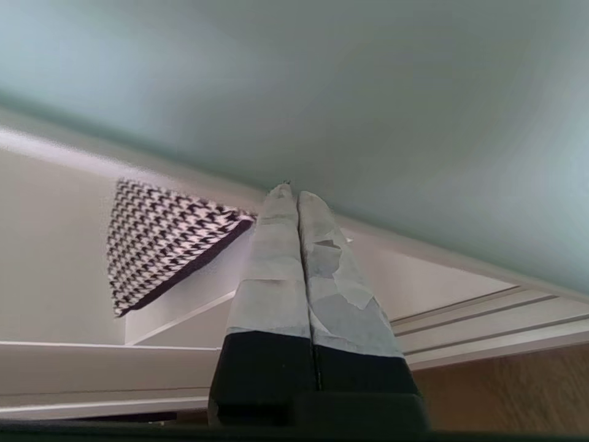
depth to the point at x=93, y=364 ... 29.6 inches
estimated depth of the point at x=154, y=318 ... 28.0 inches
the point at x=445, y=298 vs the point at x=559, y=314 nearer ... The point at x=559, y=314
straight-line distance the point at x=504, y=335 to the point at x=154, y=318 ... 24.2 inches
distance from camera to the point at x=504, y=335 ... 27.9 inches
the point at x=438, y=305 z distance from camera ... 31.8 inches
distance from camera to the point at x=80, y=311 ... 29.6 inches
